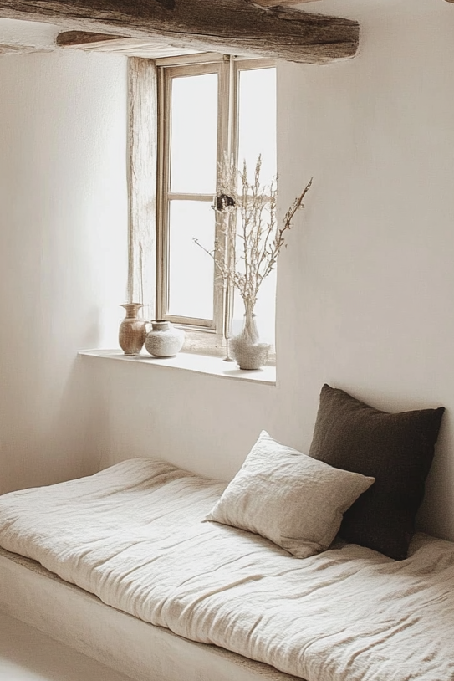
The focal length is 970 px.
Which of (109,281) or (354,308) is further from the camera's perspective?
(109,281)

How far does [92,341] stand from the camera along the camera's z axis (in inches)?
206

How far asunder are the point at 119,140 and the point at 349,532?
2.53 metres

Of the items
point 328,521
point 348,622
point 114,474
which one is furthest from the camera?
point 114,474

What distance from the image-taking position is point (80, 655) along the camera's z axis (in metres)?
3.71

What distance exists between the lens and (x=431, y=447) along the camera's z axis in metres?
3.63

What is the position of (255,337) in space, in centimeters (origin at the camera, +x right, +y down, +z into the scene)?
(13, -1, 455)

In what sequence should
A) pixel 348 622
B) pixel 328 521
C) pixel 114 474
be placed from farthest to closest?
pixel 114 474
pixel 328 521
pixel 348 622

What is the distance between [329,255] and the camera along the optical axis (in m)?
4.09

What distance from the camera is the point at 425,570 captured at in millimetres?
3404

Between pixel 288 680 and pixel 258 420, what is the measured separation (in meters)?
1.59

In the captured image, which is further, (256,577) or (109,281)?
(109,281)

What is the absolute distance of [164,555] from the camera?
3674 millimetres

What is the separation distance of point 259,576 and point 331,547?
1.28 ft

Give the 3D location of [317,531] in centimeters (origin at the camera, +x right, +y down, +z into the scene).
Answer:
(33, 71, 362)

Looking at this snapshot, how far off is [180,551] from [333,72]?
2021 mm

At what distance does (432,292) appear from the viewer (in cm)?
369

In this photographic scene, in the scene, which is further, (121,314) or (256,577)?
(121,314)

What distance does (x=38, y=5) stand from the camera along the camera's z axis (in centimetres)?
308

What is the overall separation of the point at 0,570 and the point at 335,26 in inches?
102

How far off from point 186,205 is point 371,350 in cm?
167

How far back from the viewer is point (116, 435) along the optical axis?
5081mm

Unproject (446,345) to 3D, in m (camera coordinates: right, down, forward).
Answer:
(0.83, 0.02, 3.66)
